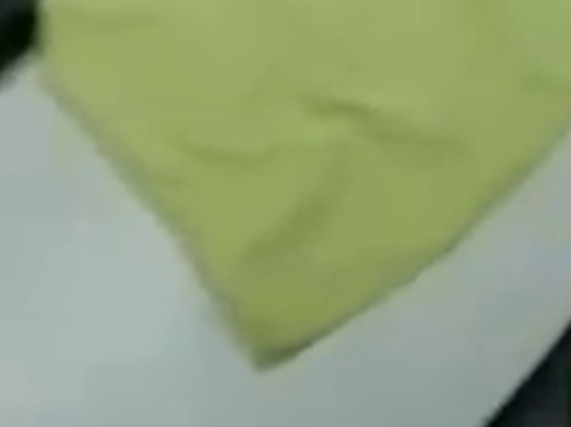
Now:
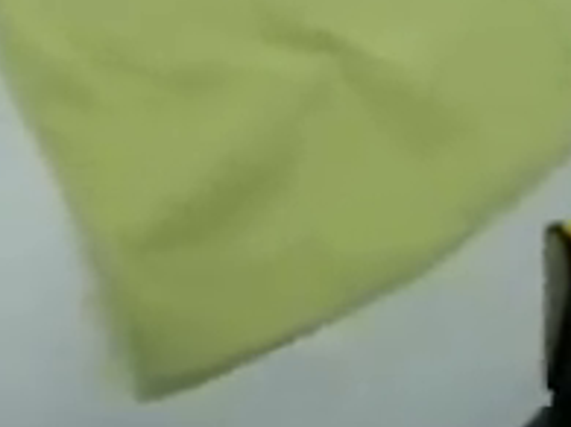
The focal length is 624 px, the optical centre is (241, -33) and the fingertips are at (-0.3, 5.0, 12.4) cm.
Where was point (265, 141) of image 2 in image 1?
[317, 185]
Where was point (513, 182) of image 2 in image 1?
[507, 179]
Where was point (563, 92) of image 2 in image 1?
[540, 108]
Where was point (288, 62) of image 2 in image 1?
[324, 129]
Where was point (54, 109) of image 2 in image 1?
[163, 192]
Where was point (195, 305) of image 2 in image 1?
[285, 301]
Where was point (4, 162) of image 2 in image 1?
[134, 234]
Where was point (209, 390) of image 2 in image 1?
[307, 355]
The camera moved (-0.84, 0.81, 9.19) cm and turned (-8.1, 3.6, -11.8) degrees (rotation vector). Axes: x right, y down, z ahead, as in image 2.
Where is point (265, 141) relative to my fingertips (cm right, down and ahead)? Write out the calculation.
Match in image 1: (317, 185)
Lens distortion: too large to triangulate
Estimated depth ≈ 20.9 cm
Right of the camera ≈ 0.8 cm
Down from the camera ≈ 6.0 cm
From the fingertips = (right, down, depth) - fingertips = (0.8, 6.0, 20.9) - (-0.3, 5.0, 12.4) = (1.1, 1.0, 8.5) cm
Between the fingers? no
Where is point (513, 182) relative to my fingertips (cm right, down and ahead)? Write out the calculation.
Match in image 1: (507, 179)
Lens distortion: significant, but it mostly cancels in the depth
Corrected for the turn = (507, 179) rotated by (8.1, -3.6, 11.8) degrees = (415, 124)
Shift in x = 415 - 513 = -98 px
Pixels from centre = 415 - 241 = 174 px
Depth = (focal length · move right - pixels from centre · move ahead) / shift = (624 · (-0.84) - 174 · 9.19) / (-98) = (-524.16 - 1599.06) / (-98) = -2123.22 / (-98) = 21.7 cm
Right of the camera ≈ 10.6 cm
Down from the camera ≈ 8.4 cm
From the fingertips = (right, down, depth) - fingertips = (10.6, 8.4, 21.7) - (-0.3, 5.0, 12.4) = (10.9, 3.4, 9.3) cm
Between the fingers? no
